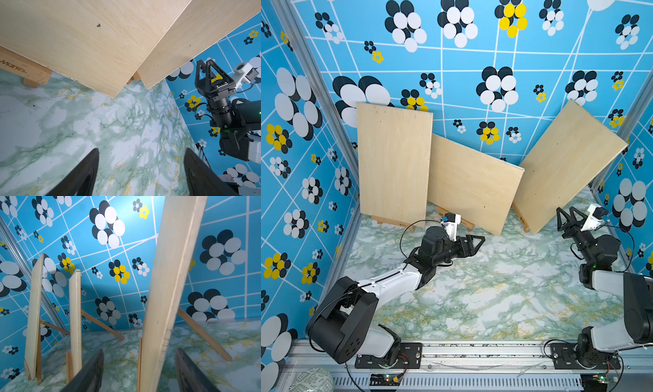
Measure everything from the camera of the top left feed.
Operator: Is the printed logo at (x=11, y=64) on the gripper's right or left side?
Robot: left
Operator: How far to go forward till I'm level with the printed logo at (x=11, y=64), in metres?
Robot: approximately 0.086 m
